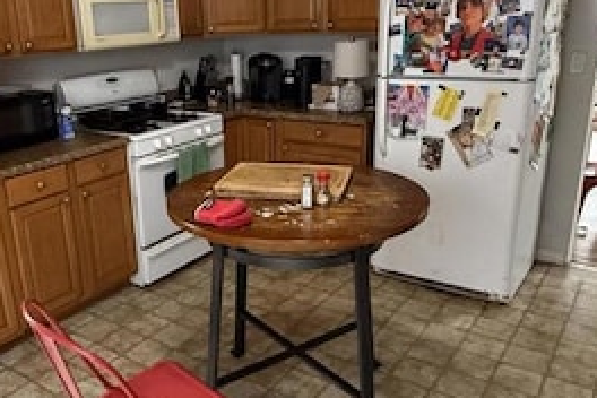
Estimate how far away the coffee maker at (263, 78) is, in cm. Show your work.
Edges: (265, 52), (266, 104)
Physical size ≈ 38.1 cm
Size in pixels = √((266 − 265)² + (104 − 52)²) = 52 px
Focal length ≈ 570 px
Depth = focal length × physical size / size in pixels = 570 × 38.1 / 52 = 417.6 cm
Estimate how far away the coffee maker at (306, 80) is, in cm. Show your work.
Edges: (307, 54), (306, 107)
Physical size ≈ 37.5 cm
Size in pixels = √((307 − 306)² + (107 − 54)²) = 53 px
Depth = focal length × physical size / size in pixels = 570 × 37.5 / 53 = 403.3 cm
